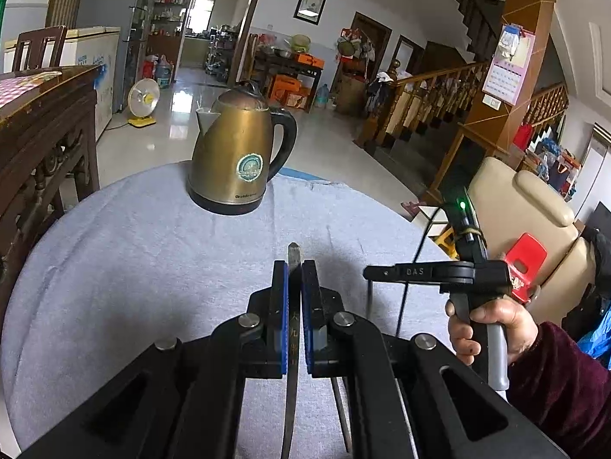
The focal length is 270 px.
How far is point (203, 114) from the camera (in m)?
0.417
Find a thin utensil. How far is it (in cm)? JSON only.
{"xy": [369, 297], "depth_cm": 41.0}
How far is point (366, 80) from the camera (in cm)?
446.2
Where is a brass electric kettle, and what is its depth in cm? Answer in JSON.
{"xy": [239, 154], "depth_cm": 44.4}
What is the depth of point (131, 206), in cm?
42.2
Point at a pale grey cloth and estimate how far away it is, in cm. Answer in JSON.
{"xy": [140, 249], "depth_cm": 35.4}
